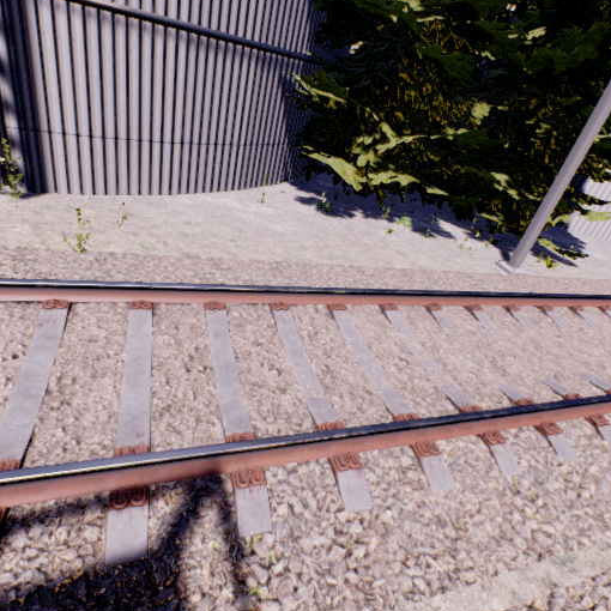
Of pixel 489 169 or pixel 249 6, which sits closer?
pixel 249 6

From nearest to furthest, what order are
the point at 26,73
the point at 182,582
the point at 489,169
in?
the point at 182,582 < the point at 26,73 < the point at 489,169

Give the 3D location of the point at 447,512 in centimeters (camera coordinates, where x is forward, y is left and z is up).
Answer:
(307, -111, -161)

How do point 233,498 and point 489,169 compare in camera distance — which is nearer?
point 233,498

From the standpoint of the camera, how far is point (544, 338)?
566 centimetres

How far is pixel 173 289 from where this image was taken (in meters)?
4.21

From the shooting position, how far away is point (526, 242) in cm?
772

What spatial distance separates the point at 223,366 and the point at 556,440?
133 inches

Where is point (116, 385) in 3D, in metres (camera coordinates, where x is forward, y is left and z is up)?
(3.27, 1.59, -0.66)

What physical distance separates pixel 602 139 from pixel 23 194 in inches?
483

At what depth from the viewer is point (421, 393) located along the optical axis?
4.05m

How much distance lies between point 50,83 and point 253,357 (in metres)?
5.14

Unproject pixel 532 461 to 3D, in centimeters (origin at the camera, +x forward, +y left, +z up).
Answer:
(362, -211, -144)

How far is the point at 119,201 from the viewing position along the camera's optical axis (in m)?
6.57

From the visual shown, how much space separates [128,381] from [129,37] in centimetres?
532

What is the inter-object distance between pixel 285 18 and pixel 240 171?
9.86 feet

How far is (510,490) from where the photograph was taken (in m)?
3.37

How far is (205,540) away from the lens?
8.20 ft

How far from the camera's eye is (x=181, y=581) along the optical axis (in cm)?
231

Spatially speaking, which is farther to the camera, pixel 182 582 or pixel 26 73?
pixel 26 73

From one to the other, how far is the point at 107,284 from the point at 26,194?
352 cm

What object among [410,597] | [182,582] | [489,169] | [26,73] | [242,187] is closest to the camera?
[182,582]

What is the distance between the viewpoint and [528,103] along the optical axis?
8698mm
